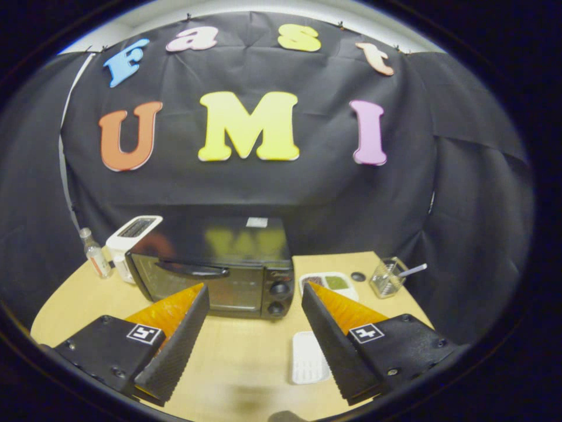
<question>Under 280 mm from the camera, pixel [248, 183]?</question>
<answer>no</answer>
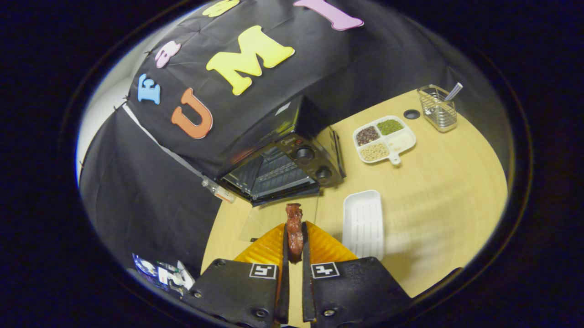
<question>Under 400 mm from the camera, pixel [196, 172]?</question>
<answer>no</answer>
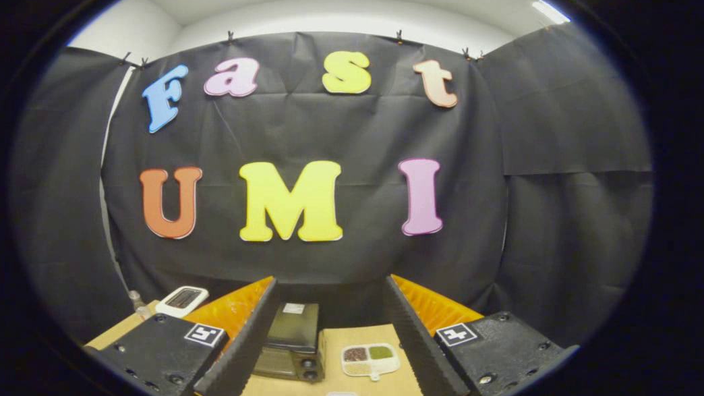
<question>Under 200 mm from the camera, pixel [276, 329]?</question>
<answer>no</answer>
